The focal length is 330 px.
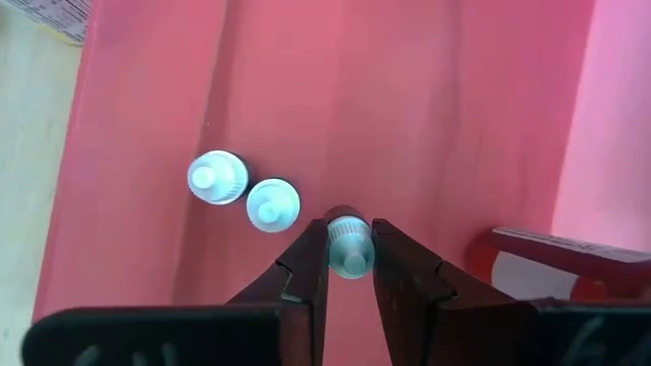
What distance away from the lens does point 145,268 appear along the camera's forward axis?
13.6 centimetres

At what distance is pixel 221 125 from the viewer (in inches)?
5.52

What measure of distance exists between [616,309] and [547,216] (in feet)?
0.46

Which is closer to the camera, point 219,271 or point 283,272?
point 283,272

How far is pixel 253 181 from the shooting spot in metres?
0.14

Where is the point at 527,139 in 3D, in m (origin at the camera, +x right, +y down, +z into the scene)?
(0.095, -0.020, 0.153)

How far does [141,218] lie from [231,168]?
6.0 cm

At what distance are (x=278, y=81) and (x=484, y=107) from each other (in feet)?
0.31

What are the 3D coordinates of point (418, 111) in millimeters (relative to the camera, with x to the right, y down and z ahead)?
(42, -32, 148)

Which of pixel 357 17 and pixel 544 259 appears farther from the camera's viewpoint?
pixel 357 17

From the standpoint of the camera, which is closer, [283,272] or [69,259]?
[283,272]

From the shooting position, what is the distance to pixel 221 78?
5.50 inches

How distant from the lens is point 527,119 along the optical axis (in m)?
0.15

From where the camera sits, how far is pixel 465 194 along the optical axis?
0.15 metres

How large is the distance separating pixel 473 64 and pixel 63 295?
0.20 meters

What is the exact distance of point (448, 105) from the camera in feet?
0.49

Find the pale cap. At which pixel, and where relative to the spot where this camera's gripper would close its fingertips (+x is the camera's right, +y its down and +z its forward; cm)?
(349,244), offset (-0.3, -0.1, -1.5)

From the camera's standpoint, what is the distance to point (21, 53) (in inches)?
5.19
